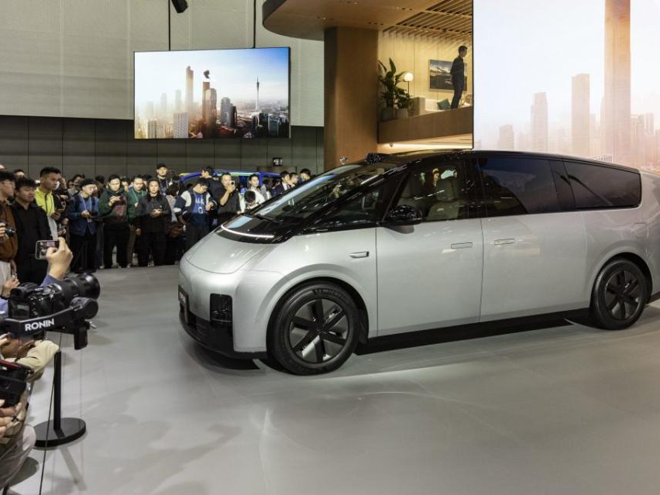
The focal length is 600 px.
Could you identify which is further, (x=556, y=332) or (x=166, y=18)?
(x=166, y=18)

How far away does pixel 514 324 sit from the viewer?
446 cm

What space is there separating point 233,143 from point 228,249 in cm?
1497

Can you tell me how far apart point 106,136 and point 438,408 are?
16057 millimetres

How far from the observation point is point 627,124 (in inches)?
258

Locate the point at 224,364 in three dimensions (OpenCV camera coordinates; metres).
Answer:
(-0.72, 0.80, 4.09)

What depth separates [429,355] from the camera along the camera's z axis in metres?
4.25

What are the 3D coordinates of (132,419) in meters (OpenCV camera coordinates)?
(-1.07, 0.93, 3.25)

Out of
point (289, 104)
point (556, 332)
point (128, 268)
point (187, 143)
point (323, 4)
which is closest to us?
point (556, 332)

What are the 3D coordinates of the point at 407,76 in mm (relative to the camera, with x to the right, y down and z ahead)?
(1681, -3737, 13024)

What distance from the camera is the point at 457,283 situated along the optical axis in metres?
4.16

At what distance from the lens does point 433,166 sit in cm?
428

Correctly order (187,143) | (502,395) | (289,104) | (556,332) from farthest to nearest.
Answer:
(187,143) > (289,104) > (556,332) > (502,395)

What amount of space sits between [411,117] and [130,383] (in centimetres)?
951

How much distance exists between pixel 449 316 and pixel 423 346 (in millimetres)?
393

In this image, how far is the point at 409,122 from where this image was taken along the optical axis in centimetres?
1209

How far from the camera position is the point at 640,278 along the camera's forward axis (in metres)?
4.86

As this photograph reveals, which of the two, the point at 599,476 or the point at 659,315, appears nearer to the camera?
the point at 599,476

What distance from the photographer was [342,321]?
387 centimetres

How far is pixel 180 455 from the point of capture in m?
2.80

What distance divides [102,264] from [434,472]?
8.46 m

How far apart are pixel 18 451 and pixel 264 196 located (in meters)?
7.97

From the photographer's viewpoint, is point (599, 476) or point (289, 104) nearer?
point (599, 476)
